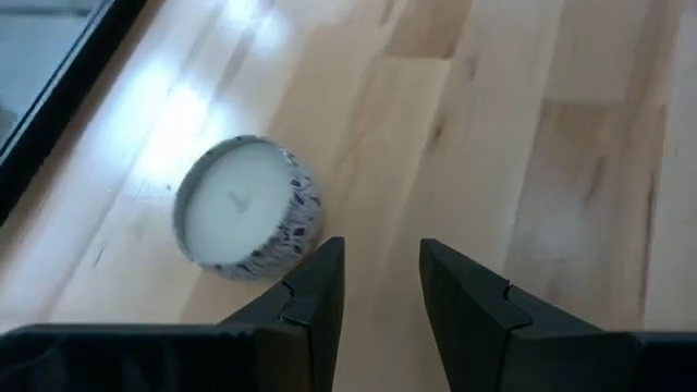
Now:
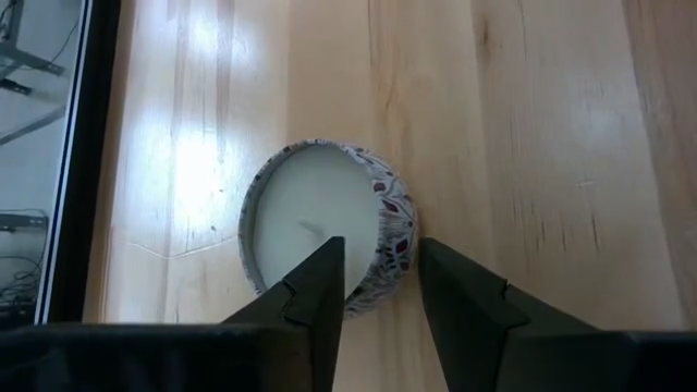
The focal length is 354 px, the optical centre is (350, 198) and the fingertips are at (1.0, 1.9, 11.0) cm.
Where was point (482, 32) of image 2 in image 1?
[438, 128]
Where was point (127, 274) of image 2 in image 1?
[70, 196]
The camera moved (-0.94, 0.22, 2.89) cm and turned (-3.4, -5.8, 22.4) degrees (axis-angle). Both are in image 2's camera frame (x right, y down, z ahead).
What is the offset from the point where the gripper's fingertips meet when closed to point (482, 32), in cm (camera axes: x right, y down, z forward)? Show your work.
Same point in image 1: (438, 128)
Lens distortion: small
With the camera's turn undone = (438, 128) rotated by (3.4, 5.8, -22.4) degrees = (439, 67)
Shift in x = 439 - 482 = -43 px
Pixels from centre = 439 - 350 = 89 px
Depth = (focal length * move right - pixels from centre * move ahead) / shift = (354 * (-0.94) - 89 * 2.89) / (-43) = (-332.76 - 257.21) / (-43) = -589.97 / (-43) = 13.7 cm
Right of the camera = (x - centre x) * depth / focal length = (482 - 350) * 13.7 / 354 = 5.1 cm
Down from the camera = (y - centre y) * depth / focal length = (32 - 198) * 13.7 / 354 = -6.4 cm
Offset = (right, down, depth) - fingertips = (5.1, -6.4, 13.7) - (1.0, 1.9, 11.0) = (4.1, -8.3, 2.7) cm
Would closing now pinch that exact spot? no
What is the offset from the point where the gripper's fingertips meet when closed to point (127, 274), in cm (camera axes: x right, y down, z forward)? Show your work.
Same point in image 1: (70, 196)
Lens distortion: small
With the camera's turn undone = (70, 196) rotated by (3.4, 5.8, -22.4) degrees = (139, 269)
Shift in x = 139 - 127 = 12 px
Pixels from centre = 139 - 350 = -211 px
Depth = (focal length * move right - pixels from centre * move ahead) / shift = (354 * (-0.94) - (-211) * 2.89) / 12 = (-332.76 - (-609.79)) / 12 = 277.03 / 12 = 23.1 cm
Right of the camera: about -14.7 cm
Down from the camera: about 5.0 cm
Offset = (right, down, depth) - fingertips = (-14.7, 5.0, 23.1) - (1.0, 1.9, 11.0) = (-15.7, 3.1, 12.1) cm
Would closing now pinch that exact spot? no
